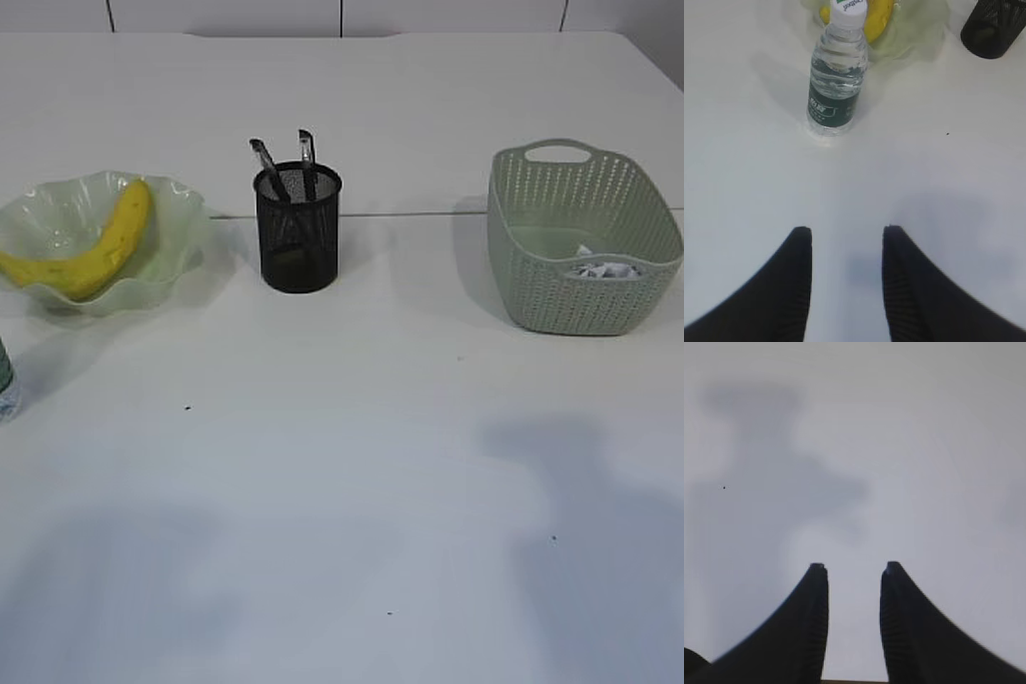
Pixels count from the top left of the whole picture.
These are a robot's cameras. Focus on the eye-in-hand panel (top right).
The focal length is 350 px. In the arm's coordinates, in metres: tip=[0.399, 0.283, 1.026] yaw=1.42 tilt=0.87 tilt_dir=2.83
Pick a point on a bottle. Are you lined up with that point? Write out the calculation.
Bottle: pixel (838, 78)
Spot straight below the gripper: (795, 311)
Error right in the image ≈ 0.020 m
Error up in the image ≈ 0.206 m
Image right, in the arm's axes = (cos(yaw), sin(yaw)) = (cos(1.42), sin(1.42)) = (0.150, 0.989)
Image up, in the arm's axes = (-sin(yaw), cos(yaw)) = (-0.989, 0.150)
Move = error right × image right + error up × image up = 0.020 × (0.150, 0.989) + 0.206 × (-0.989, 0.150) = (-0.201, 0.051) m
Goal = tip + move = (0.399, 0.283) + (-0.201, 0.051) = (0.198, 0.334) m
Length of the move = √((-0.201)² + 0.051²) = 0.207 m
Lined up (within 0.02 m)? 0.207 ≥ 0.02, so no
